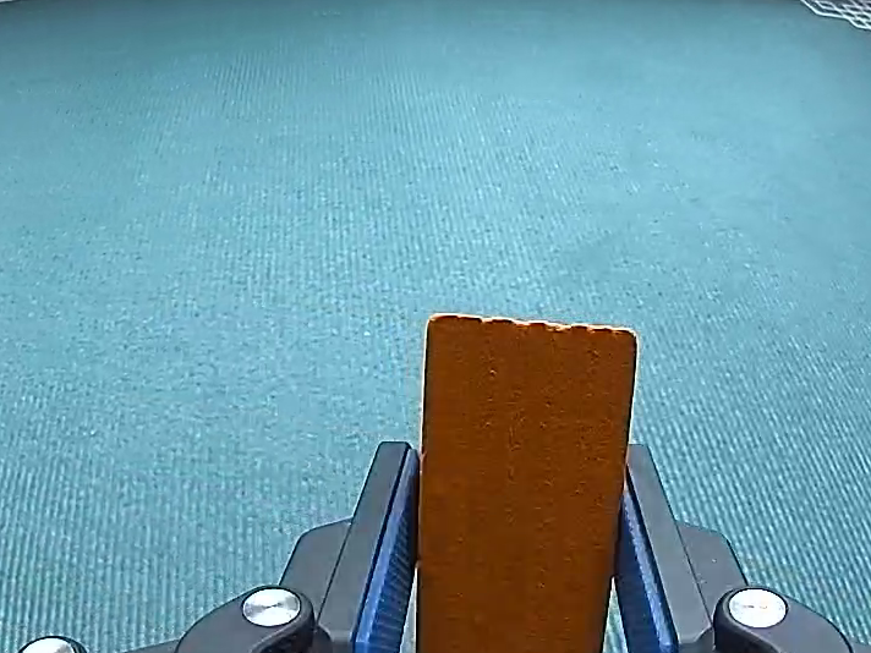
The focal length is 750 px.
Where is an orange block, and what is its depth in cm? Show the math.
Pixel: (522, 456)
Edges: (418, 495), (618, 507)
Size in the image = √((618 - 418)² + (507 - 495)²) = 200 px
True size ≈ 2.9 cm
Depth = focal length × true size / size in the image = 750 × 2.9 / 200 = 10.9 cm
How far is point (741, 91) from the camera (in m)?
0.350
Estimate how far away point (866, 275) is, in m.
0.260
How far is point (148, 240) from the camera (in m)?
0.221
